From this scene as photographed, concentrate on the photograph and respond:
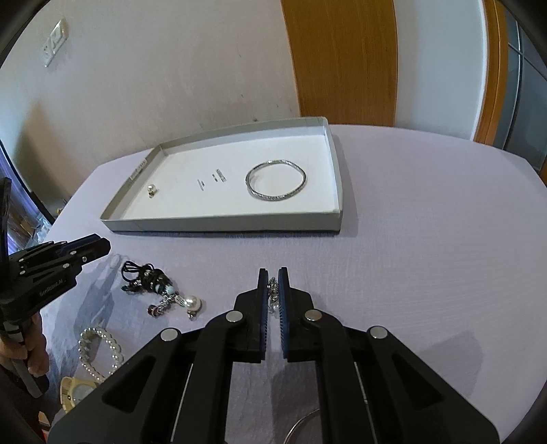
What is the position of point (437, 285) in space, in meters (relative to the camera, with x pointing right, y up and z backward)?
(0.133, -0.050, -0.125)

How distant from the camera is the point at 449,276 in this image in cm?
12.6

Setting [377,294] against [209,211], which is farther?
[209,211]

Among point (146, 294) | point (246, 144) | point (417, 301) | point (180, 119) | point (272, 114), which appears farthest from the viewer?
point (180, 119)

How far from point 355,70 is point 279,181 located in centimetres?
21.5

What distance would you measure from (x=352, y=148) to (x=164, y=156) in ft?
1.07

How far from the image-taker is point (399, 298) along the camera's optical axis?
0.13 metres

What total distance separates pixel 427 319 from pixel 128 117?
60.9 centimetres

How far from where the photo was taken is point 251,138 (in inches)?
12.26

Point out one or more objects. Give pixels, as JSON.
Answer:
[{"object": "fine silver chain", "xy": [272, 289]}]

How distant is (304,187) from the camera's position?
220 mm

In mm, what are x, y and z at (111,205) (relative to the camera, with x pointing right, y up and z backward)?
(-232, 26, -240)

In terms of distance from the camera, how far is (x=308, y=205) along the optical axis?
0.20m

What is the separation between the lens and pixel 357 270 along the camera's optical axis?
0.498 feet

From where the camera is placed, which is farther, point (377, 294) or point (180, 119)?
point (180, 119)

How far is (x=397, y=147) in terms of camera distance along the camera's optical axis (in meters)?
0.25

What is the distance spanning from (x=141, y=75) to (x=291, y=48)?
0.30m

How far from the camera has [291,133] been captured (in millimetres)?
297
